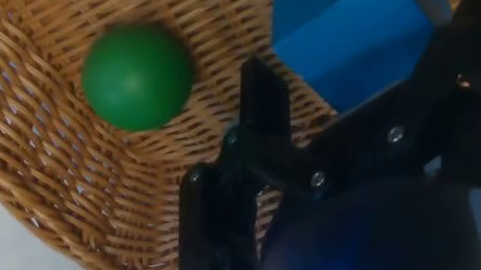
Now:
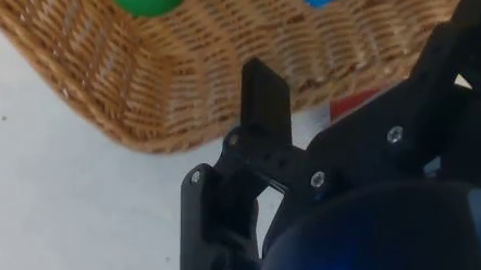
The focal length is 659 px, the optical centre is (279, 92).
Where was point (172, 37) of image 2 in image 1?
[168, 140]
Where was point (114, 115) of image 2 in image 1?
[94, 244]
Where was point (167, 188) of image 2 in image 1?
out of view
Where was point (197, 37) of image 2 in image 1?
[199, 140]
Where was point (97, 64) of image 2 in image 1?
[73, 179]
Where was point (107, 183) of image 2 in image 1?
out of view
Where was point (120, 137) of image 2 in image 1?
[101, 269]
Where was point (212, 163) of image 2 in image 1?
out of view
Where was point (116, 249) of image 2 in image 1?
out of view
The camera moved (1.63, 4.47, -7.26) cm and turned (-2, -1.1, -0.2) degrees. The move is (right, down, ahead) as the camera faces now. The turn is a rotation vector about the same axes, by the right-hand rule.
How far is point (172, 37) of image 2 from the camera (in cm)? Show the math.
In image 1: (168, 140)
Lens distortion: small
With the camera's turn undone = (168, 140) rotated by (2, 1.1, 0.2) degrees = (181, 116)
Disparity in y = 116 - 37 = 79 px
Pixels from centre = 116 - 92 = 24 px
Depth = (focal length × move down - pixels from centre × move ahead) / disparity = (659 × 4.47 - 24 × (-7.26)) / 79 = (2945.73 - (-174.24)) / 79 = 3119.97 / 79 = 39.5 cm
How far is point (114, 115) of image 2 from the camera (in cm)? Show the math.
In image 1: (94, 244)
Lens distortion: small
With the camera's turn undone = (94, 244) rotated by (2, 1.1, 0.2) degrees = (108, 219)
Disparity in y = 219 - 115 = 104 px
Pixels from centre = 219 - 92 = 127 px
Depth = (focal length × move down - pixels from centre × move ahead) / disparity = (659 × 4.47 - 127 × (-7.26)) / 104 = (2945.73 - (-922.02)) / 104 = 3867.75 / 104 = 37.2 cm
